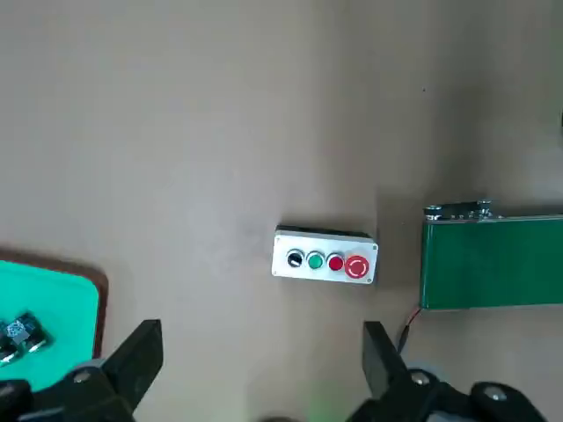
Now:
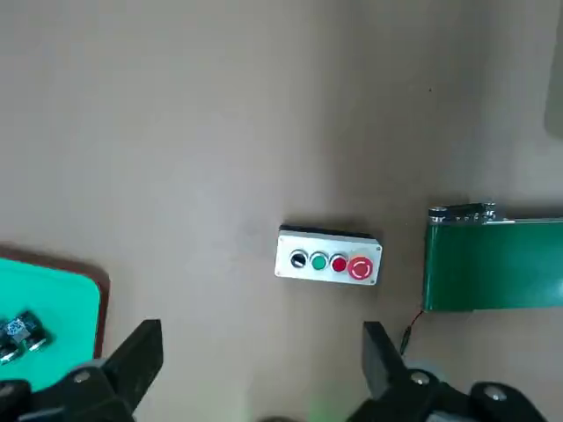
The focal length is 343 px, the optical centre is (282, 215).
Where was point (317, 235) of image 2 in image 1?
[313, 234]
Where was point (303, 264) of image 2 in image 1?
[299, 263]
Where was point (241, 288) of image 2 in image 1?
[239, 288]
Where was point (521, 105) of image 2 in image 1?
[515, 102]
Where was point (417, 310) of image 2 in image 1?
[414, 309]
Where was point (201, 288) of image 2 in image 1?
[198, 289]
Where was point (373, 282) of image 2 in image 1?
[370, 281]
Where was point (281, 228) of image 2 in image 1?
[277, 228]
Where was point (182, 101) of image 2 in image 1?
[178, 103]
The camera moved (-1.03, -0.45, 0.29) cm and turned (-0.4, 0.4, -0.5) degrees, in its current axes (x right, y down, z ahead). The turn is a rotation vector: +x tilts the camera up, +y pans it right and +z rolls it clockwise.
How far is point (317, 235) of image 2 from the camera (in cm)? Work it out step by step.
Match in image 1: (313, 234)
Lens distortion: small
Corrected for the turn = (313, 234) rotated by (0.4, -0.4, 0.5) degrees = (310, 232)
Parallax in x = 310 - 317 = -7 px, too small to triangulate
Depth ≈ 57.2 cm
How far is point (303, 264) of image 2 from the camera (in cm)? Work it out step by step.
Match in image 1: (299, 263)
Lens distortion: small
Corrected for the turn = (299, 263) rotated by (0.4, -0.4, 0.5) degrees = (296, 261)
Parallax in x = 296 - 303 = -7 px, too small to triangulate
Depth ≈ 54.2 cm
